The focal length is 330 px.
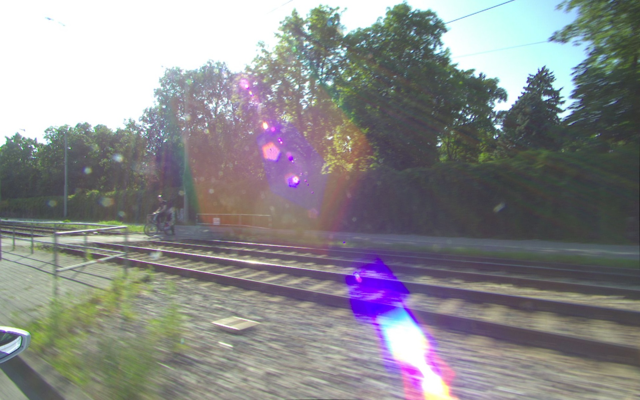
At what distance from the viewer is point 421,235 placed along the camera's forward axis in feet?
48.3

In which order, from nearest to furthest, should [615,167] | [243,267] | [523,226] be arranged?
[243,267], [615,167], [523,226]

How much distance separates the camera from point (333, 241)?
1241 cm

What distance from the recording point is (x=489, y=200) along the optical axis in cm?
1347

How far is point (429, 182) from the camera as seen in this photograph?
1472 cm

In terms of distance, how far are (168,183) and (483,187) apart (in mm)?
25365

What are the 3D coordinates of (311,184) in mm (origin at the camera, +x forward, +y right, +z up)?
(18591, -518, 1168)

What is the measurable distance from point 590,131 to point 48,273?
1866 cm

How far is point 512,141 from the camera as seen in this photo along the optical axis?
36.0 meters

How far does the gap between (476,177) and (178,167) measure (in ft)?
81.5

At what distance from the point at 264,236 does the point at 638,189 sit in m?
13.6

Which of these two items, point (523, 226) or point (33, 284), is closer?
point (33, 284)

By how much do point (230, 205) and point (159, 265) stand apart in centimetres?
1482

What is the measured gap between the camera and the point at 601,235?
37.8ft

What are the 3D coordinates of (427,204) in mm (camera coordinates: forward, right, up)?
(14841, 4867, 64)

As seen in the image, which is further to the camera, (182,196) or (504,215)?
(182,196)

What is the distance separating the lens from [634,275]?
275 inches

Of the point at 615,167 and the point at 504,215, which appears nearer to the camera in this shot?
the point at 615,167

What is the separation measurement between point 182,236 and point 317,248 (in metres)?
7.71

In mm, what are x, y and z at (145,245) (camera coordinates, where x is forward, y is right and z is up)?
(13376, -7157, -1563)

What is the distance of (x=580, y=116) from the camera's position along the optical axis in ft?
46.1

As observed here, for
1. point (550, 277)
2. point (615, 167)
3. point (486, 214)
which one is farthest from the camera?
point (486, 214)

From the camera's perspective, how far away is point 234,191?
2235 centimetres
